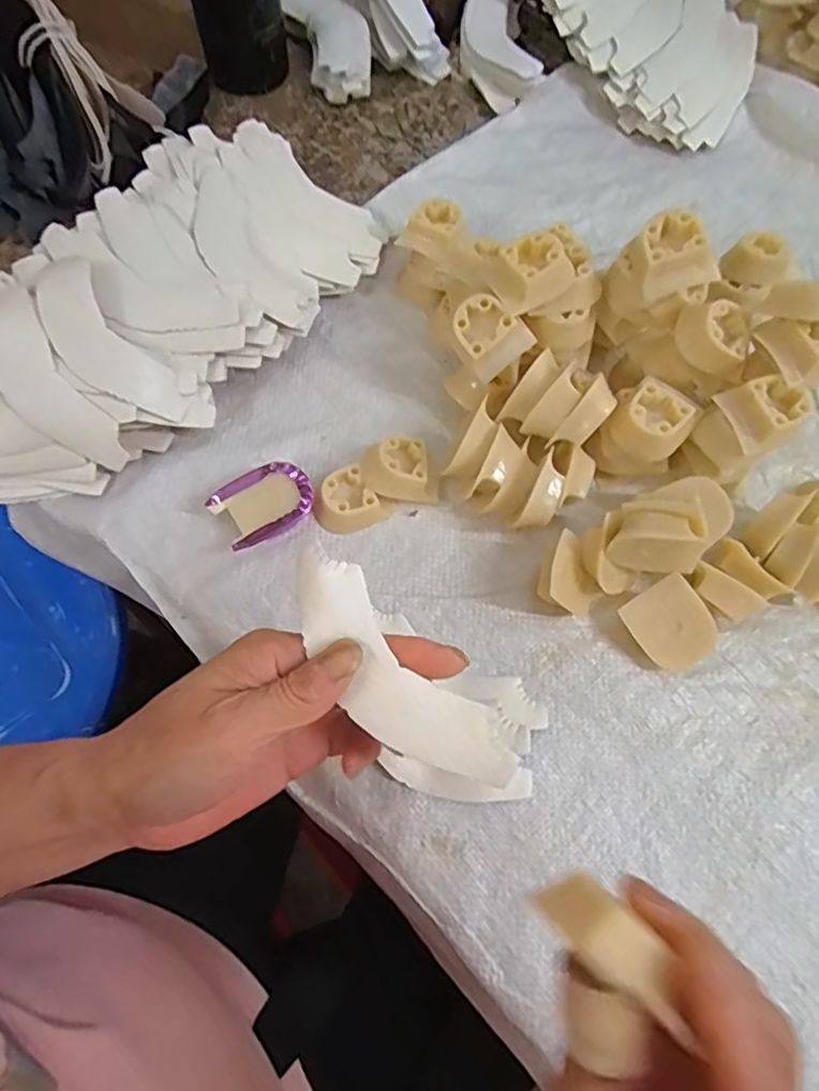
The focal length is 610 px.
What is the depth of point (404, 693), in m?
0.226
